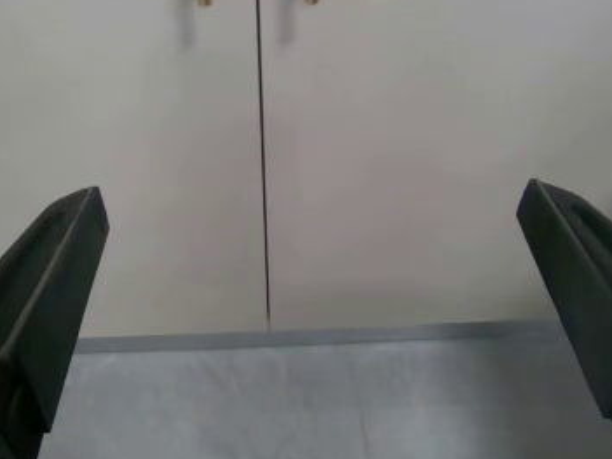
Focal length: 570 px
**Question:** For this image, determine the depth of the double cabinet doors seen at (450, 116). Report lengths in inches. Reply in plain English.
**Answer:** 20.8 in.

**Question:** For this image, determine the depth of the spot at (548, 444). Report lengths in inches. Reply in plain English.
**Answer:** 29.1 in.

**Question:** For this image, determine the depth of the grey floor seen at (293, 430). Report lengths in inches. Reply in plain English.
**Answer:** 29.0 in.

